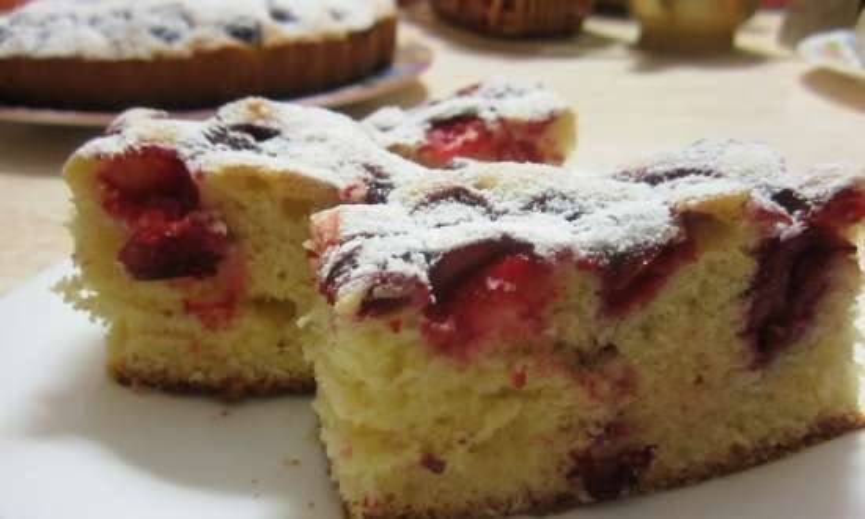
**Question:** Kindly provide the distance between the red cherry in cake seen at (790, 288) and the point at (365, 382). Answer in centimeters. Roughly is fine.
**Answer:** 7 cm

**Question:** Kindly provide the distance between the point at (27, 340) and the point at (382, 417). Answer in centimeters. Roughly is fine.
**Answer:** 8 cm

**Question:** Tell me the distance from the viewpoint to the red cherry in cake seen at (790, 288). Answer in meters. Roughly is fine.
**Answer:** 0.28 m

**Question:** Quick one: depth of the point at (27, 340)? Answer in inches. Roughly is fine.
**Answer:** 12 in

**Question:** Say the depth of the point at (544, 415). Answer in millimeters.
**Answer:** 273 mm

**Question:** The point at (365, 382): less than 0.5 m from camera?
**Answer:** yep

